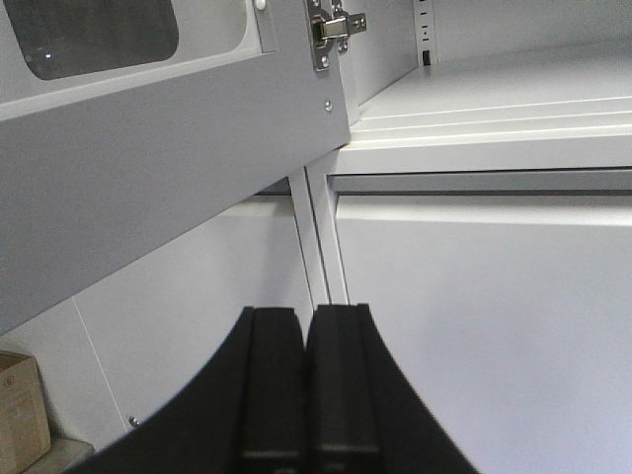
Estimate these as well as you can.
Prompt: Compute the depth of pixel (495, 39) in camera coordinates. Answer in centimetres.
Response: around 75.4cm

Prompt: What distance is pixel (300, 26) from the camera at (centimetres)?
Response: around 38.0cm

Prompt: I want to know how far pixel (164, 332) is from the camera. Answer in centimetres.
Response: around 68.8cm

Prompt: Between pixel (50, 449) and pixel (340, 157), which is at greater depth?
Response: pixel (50, 449)

